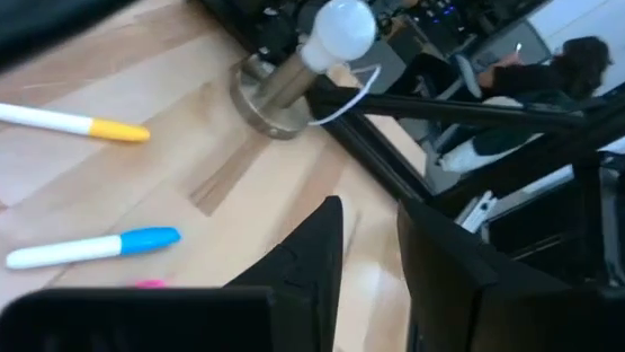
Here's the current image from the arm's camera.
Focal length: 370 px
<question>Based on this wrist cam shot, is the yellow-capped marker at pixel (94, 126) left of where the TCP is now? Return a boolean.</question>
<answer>true</answer>
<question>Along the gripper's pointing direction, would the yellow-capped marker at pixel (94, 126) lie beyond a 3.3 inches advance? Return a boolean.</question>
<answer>true</answer>
